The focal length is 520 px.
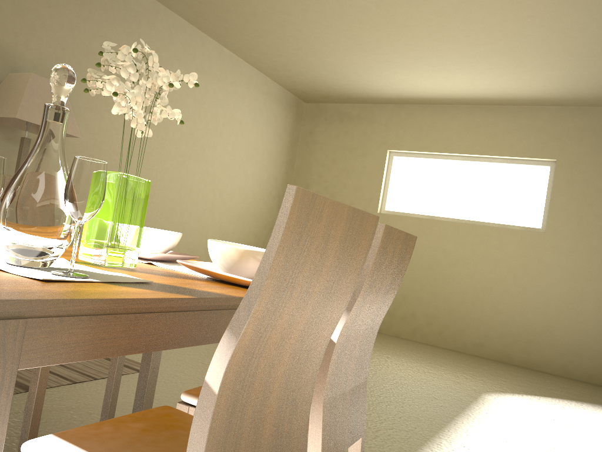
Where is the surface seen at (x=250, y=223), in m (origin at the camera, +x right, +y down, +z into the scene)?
(-0.66, -0.03, 6.75)

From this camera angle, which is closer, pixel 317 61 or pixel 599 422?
pixel 599 422

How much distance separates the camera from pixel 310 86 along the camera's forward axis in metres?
6.78

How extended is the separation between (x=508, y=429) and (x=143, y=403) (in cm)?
230

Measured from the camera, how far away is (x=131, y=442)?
1.04 meters

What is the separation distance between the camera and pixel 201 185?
583 centimetres

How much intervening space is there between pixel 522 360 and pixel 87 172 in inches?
231

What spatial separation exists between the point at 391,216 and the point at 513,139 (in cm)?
172

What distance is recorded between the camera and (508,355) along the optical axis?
19.4 ft

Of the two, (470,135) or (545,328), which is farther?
(470,135)

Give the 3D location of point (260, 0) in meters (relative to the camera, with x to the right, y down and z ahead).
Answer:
(-0.36, -1.98, 4.57)

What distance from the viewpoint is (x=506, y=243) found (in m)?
6.07

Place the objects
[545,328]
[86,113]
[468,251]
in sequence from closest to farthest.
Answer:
[86,113] → [545,328] → [468,251]

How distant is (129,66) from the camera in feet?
4.50

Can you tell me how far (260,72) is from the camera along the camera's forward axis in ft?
21.4

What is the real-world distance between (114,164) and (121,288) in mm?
4042

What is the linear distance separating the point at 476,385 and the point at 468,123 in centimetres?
334

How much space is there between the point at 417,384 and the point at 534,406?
2.96ft

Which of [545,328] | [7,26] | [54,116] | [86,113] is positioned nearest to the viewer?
[54,116]

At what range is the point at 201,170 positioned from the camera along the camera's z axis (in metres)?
5.81

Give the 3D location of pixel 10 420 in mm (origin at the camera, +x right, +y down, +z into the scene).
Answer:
(-1227, 822, 2205)

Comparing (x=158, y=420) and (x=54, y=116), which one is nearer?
(x=54, y=116)

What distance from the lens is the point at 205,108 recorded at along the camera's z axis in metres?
5.73
